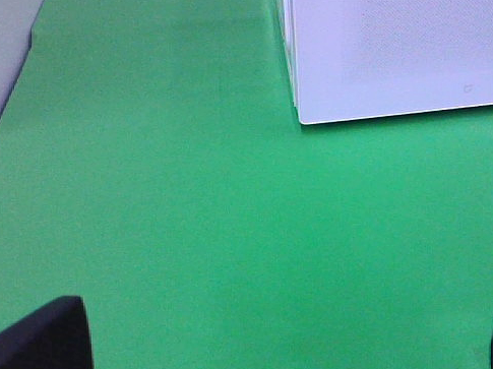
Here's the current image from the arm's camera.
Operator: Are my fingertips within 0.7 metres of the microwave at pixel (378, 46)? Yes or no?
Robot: yes
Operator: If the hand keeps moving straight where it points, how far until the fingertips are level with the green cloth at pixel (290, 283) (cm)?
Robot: 27.2 centimetres
